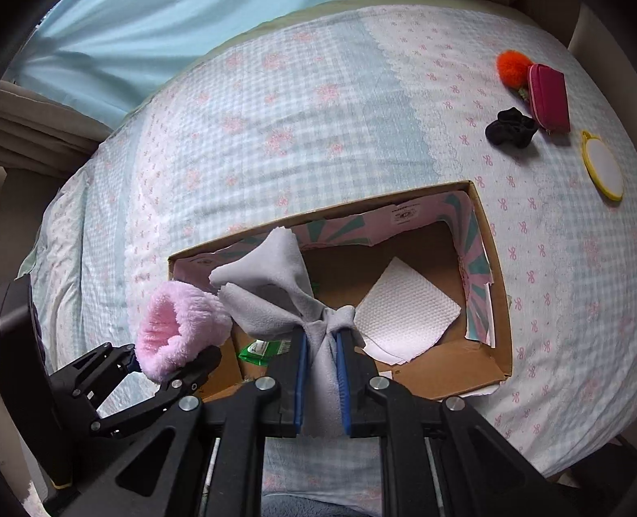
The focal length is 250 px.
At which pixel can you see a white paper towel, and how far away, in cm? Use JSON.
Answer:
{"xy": [408, 316], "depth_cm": 25.1}

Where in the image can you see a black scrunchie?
(511, 128)

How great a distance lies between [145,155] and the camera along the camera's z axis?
17.28 inches

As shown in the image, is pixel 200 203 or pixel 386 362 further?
pixel 200 203

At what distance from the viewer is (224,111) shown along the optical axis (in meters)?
0.368

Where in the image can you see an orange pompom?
(513,65)

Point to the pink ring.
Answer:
(177,324)

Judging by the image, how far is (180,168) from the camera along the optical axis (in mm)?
387

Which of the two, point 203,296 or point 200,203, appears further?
point 200,203

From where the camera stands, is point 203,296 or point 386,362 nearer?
point 203,296

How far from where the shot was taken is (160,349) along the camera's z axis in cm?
14.7

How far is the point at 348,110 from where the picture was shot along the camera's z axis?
29.9 cm

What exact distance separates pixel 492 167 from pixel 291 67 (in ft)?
1.165

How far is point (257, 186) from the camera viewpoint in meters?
0.329

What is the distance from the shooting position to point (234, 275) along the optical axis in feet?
0.377

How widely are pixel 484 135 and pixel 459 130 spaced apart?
0.036 m

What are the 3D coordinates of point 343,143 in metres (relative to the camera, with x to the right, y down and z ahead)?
(0.032, -0.150, 0.297)

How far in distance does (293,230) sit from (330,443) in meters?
0.276

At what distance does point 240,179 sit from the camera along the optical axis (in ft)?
1.114

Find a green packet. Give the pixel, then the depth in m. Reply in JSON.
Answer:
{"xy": [262, 350], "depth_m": 0.251}

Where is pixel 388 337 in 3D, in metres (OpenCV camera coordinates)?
(0.077, 0.087, 0.256)

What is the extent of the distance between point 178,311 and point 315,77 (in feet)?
1.250

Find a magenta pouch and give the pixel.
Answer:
(550,97)
